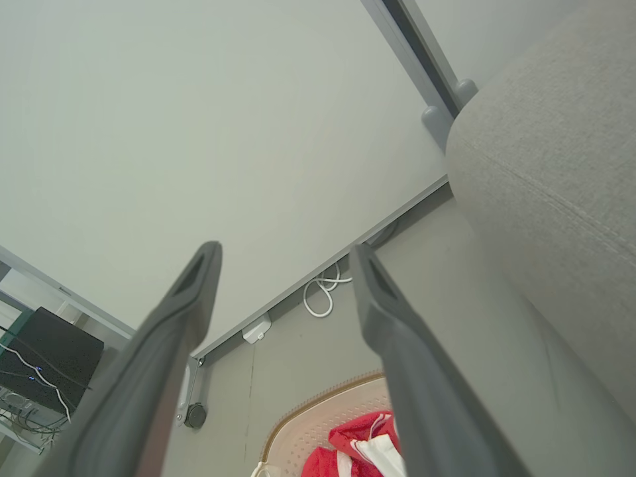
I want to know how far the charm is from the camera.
I don't see the charm anywhere in the frame.

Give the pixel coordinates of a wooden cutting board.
This photo doesn't show any wooden cutting board.

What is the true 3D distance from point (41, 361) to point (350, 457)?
approximately 72.6 in

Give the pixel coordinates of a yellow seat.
I don't see a yellow seat.

